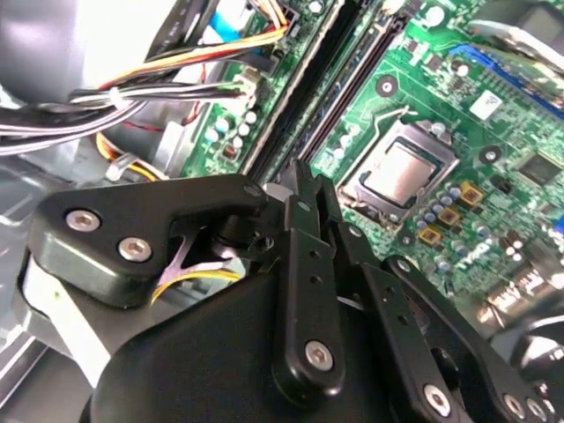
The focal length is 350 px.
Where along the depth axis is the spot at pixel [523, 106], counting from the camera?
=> 18.7 cm.
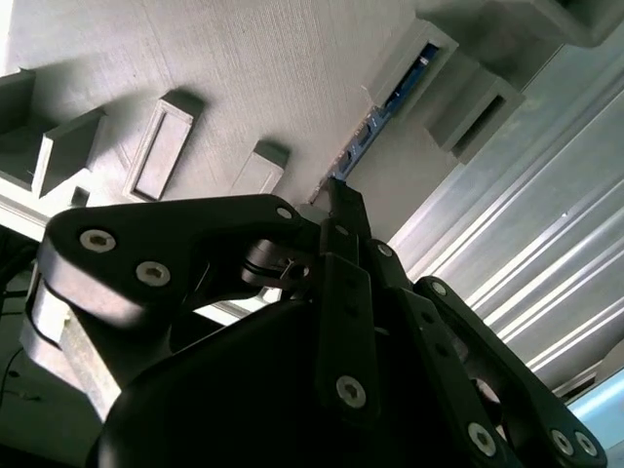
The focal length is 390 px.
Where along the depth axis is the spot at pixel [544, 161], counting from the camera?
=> 19.6 cm.
